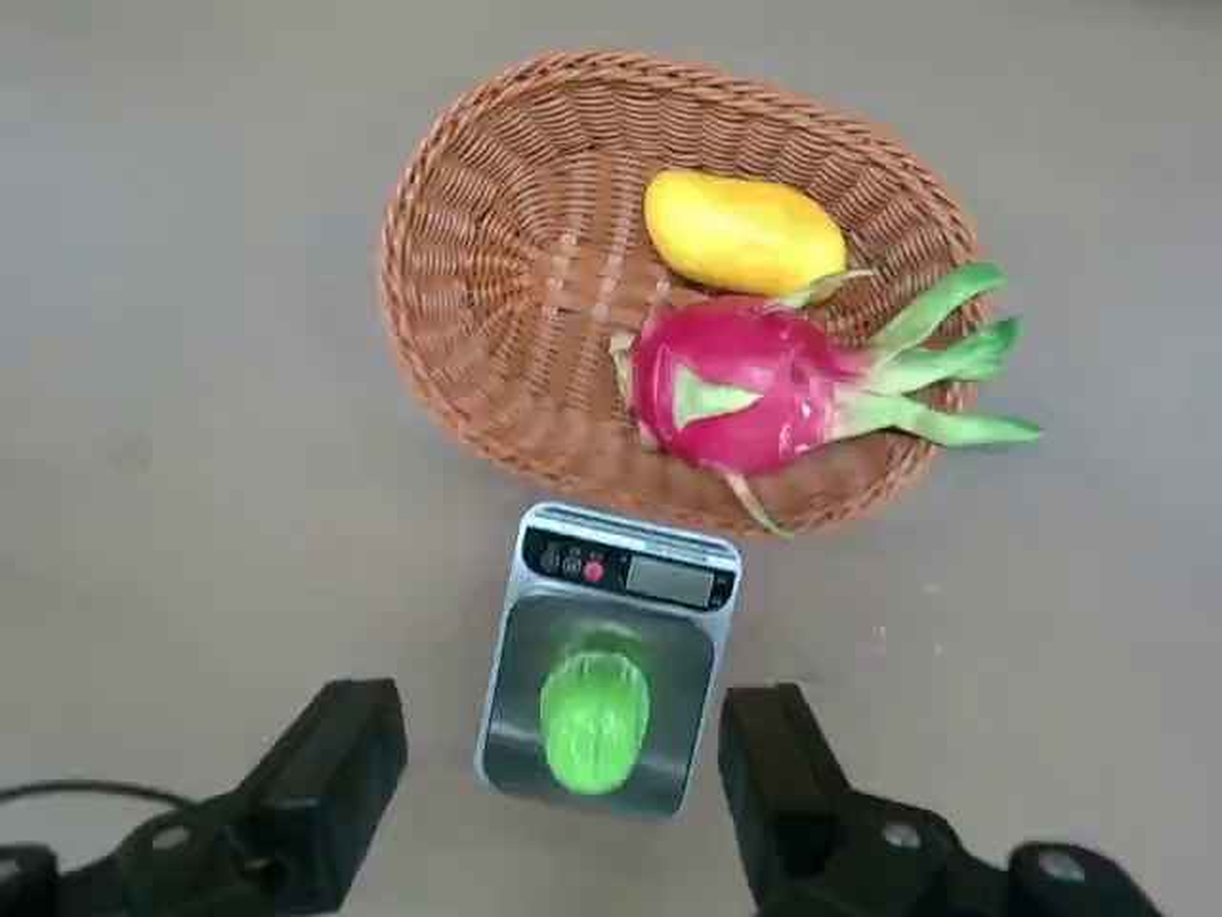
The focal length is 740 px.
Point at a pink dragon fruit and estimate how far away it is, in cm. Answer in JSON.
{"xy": [732, 383], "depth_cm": 36.1}
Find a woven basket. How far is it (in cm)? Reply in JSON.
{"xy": [520, 256], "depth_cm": 47.2}
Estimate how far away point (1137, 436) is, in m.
0.481
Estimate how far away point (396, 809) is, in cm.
53.3
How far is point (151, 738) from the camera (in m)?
0.532
